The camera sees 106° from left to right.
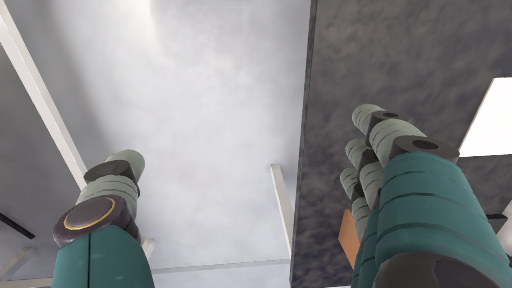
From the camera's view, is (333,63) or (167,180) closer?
(333,63)

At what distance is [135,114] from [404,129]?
140.0 cm

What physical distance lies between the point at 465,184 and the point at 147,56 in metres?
1.317

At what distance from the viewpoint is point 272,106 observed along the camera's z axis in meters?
1.253

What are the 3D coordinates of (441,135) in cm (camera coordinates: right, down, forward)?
(46.5, -2.1, 49.0)

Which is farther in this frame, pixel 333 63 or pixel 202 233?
pixel 202 233

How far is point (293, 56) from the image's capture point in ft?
3.703

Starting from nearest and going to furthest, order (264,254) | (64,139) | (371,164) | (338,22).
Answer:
(371,164) < (338,22) < (64,139) < (264,254)

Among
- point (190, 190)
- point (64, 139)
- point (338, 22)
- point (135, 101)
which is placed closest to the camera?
point (338, 22)

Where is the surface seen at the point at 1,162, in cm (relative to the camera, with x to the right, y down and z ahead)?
(-171.0, 12.4, 131.4)

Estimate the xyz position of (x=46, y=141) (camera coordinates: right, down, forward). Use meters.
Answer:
(-1.358, -0.016, 1.267)

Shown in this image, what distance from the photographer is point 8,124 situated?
3.953ft

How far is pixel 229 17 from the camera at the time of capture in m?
1.027

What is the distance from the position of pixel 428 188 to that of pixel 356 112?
0.126m

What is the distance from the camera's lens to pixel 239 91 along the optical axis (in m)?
1.199

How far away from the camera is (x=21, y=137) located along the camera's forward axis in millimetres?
1246

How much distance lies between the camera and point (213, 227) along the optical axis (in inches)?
66.93

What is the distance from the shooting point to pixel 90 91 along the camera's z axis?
1148 millimetres

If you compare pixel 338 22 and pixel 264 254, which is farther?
pixel 264 254

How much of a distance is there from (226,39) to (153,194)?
4.027 feet

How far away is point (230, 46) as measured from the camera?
1087mm

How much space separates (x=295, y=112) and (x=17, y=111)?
1.694m

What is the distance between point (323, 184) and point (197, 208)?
1314 mm
